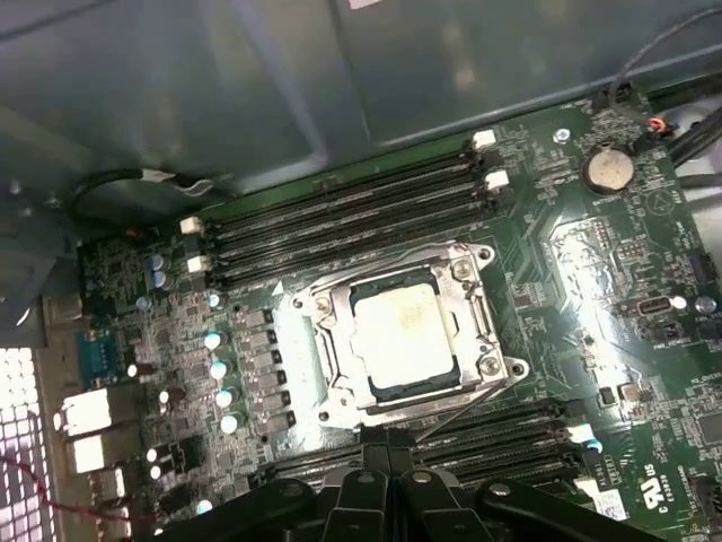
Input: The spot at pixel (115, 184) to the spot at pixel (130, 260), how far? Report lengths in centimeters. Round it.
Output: 6
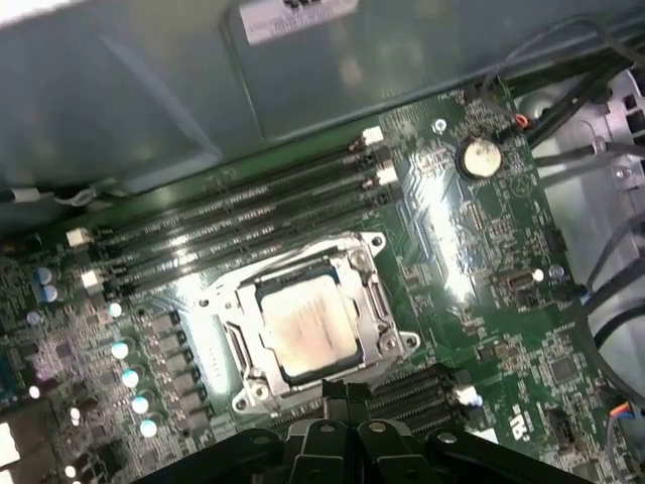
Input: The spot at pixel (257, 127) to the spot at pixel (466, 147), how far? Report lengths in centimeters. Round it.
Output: 11
